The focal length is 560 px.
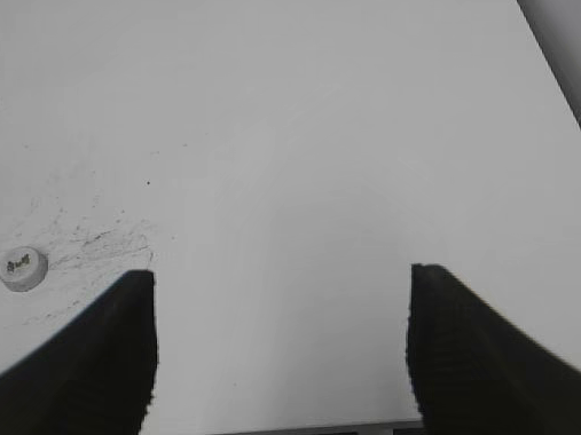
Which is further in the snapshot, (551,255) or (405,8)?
(405,8)

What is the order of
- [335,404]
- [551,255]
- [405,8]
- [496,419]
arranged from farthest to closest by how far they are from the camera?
1. [405,8]
2. [551,255]
3. [335,404]
4. [496,419]

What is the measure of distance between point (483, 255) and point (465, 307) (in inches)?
12.07

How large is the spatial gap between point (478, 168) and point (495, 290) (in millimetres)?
101

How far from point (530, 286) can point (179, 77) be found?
0.331 metres

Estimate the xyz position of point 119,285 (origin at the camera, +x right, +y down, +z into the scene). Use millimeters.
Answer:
(-33, 13, 108)

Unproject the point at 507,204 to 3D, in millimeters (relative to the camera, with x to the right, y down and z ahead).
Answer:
(157, -10, 411)

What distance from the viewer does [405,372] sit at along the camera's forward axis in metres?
0.347

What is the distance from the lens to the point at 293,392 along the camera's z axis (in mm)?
342

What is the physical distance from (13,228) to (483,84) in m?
0.392

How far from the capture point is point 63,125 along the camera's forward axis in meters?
0.468

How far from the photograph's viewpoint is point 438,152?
0.439m

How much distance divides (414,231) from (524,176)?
10.0 centimetres

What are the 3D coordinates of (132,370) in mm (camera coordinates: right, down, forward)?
(-29, 28, 104)

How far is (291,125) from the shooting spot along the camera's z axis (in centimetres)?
46.0

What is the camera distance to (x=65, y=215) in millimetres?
417

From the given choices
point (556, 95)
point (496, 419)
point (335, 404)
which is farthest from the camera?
point (556, 95)

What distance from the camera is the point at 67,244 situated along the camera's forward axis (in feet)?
1.323

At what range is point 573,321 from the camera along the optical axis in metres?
0.362

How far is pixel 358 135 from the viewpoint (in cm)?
45.1

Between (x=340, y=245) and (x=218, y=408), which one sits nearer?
(x=218, y=408)

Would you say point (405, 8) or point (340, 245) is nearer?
point (340, 245)
